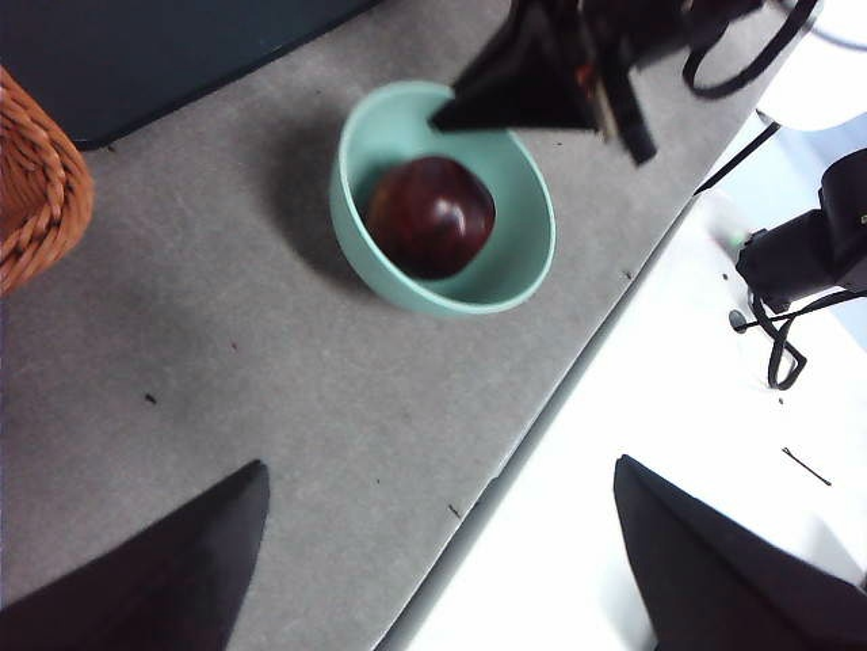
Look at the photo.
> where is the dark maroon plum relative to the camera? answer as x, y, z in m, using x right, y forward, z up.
[-0.006, 0.298, 0.055]
